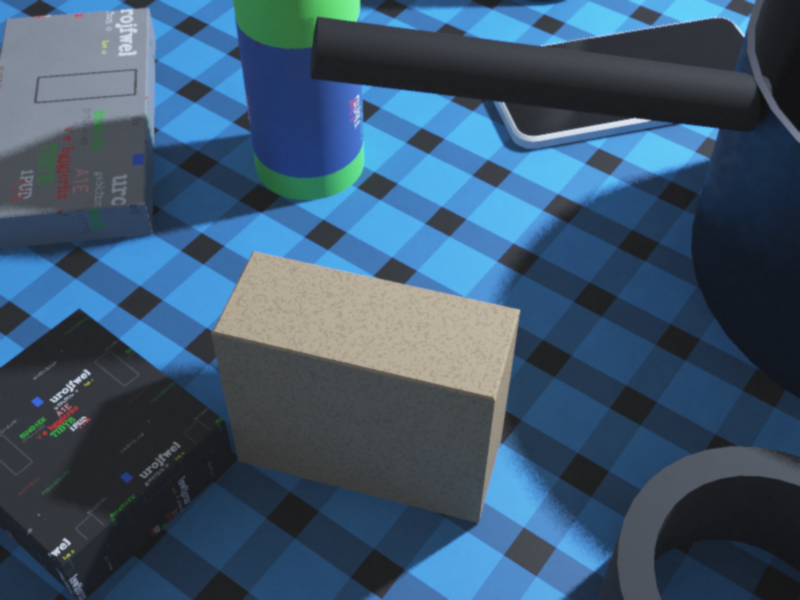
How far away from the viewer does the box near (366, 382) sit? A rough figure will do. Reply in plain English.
From the viewpoint of this photo, the box near (366, 382) is 14 inches away.
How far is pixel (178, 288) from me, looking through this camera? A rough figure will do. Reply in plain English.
The camera depth at pixel (178, 288) is 19 inches.
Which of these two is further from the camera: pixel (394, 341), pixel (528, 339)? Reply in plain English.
Between pixel (394, 341) and pixel (528, 339), the greater distance from the camera belongs to pixel (528, 339).
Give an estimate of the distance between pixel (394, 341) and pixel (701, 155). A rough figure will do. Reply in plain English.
The direct distance between pixel (394, 341) and pixel (701, 155) works out to 10 inches.
